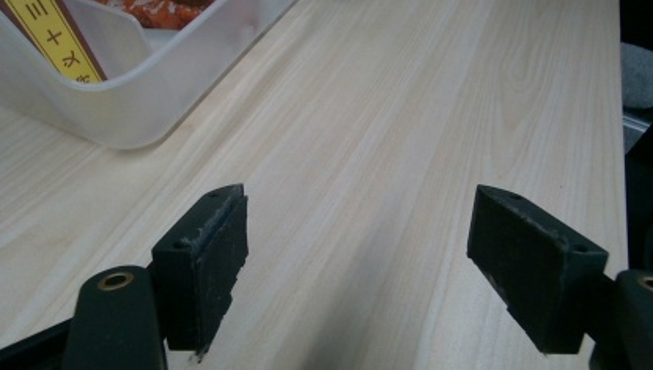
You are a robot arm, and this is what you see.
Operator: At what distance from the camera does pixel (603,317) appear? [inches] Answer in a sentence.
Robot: Relative to the camera, pixel (603,317) sits at a depth of 2.6 in.
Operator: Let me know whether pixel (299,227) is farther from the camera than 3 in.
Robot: yes
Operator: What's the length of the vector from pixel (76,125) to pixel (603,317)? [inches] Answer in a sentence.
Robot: A straight line from pixel (76,125) to pixel (603,317) would be 8.0 in long.
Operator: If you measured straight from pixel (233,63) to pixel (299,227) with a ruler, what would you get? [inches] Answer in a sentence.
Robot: From pixel (233,63) to pixel (299,227) it is 5.0 in.
